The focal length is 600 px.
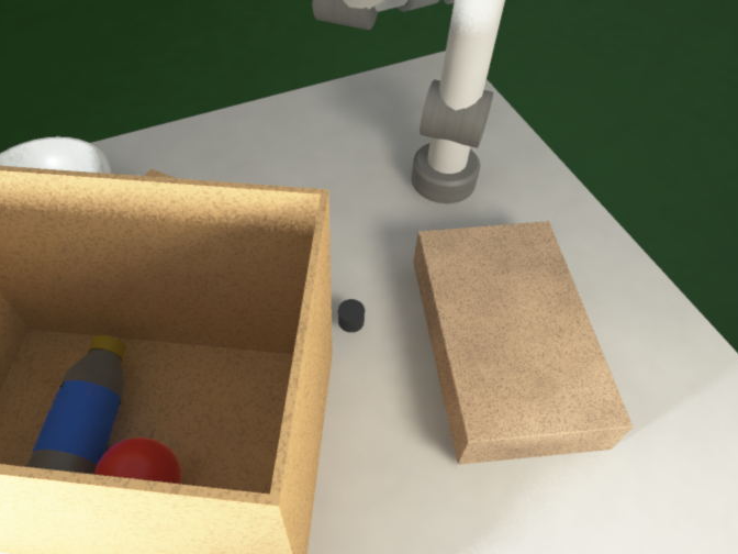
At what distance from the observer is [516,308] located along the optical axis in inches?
21.48

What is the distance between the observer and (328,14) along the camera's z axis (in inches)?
26.01

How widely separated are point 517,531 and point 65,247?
1.368 feet

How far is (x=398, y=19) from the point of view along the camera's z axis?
7.798 ft

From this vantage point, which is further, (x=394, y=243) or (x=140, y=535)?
(x=394, y=243)

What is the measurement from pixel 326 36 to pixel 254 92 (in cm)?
42.0

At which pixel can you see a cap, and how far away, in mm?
[350, 316], 570 mm

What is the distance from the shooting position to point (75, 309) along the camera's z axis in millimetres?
528

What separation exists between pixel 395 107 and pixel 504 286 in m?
0.33

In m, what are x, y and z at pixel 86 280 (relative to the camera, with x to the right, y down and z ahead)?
(-0.236, 0.003, 0.489)

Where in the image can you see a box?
(514, 345)

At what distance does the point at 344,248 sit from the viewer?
25.32 inches

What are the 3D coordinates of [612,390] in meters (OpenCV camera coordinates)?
(0.196, 0.092, 0.502)

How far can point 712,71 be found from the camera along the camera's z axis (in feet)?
7.30

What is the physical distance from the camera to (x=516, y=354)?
1.699 feet

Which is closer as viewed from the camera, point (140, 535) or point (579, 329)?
point (140, 535)

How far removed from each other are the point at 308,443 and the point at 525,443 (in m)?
0.19

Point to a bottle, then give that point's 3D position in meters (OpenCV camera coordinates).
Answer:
(82, 411), at (-0.228, 0.107, 0.467)

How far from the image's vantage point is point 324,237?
0.39 metres
